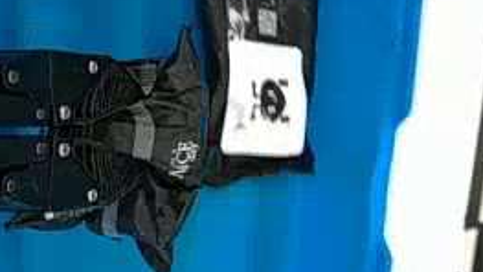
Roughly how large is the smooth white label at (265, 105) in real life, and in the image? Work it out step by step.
Physical size ≈ 6.4 cm
Edges: (261, 155), (270, 45)
Size in pixels = sqrt((270 - 261)^2 + (155 - 45)^2) = 110 px
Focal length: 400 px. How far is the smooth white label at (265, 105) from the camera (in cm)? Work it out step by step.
Distance = focal length * physical size / size in pixels = 400 * 6.4 / 110 = 23.3 cm
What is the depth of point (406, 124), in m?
0.339
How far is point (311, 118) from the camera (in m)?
0.275
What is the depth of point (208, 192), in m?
0.260
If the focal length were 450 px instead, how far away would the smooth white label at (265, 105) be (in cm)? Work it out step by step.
Distance = focal length * physical size / size in pixels = 450 * 6.4 / 110 = 26.2 cm
